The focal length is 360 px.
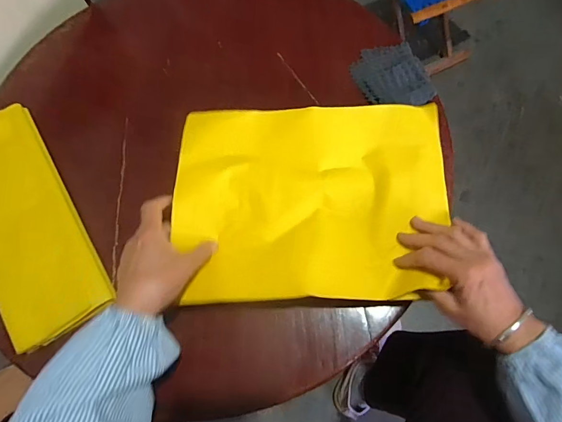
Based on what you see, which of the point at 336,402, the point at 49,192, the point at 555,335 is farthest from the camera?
the point at 336,402

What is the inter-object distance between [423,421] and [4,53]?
0.932 meters

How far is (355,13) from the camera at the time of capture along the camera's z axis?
636 mm

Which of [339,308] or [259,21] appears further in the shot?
[259,21]

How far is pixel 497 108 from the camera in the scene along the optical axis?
3.767 ft

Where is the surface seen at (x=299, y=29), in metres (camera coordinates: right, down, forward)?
(0.035, -0.324, 0.635)

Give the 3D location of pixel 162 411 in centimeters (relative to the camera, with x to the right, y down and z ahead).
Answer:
(-14.7, 25.2, 46.5)

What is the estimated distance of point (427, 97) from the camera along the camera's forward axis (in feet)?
1.823

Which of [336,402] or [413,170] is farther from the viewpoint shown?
[336,402]

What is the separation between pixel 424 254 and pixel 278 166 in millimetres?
222

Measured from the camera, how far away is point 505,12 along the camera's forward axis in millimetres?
1105

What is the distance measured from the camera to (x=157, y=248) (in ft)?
1.319

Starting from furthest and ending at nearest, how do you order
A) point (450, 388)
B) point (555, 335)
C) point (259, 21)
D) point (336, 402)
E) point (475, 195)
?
point (475, 195) > point (336, 402) > point (259, 21) > point (450, 388) > point (555, 335)

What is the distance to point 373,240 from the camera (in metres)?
0.452

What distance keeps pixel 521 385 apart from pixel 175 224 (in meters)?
0.417

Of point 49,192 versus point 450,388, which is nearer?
point 450,388

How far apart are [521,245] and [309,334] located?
84.1cm

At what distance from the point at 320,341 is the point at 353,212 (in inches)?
6.86

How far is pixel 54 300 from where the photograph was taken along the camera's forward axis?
47.8 cm

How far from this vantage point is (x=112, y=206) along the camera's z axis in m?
0.540

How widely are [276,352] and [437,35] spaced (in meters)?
1.254

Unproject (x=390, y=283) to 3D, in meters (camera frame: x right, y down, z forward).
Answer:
(0.135, 0.088, 0.423)

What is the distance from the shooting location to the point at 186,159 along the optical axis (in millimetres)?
488
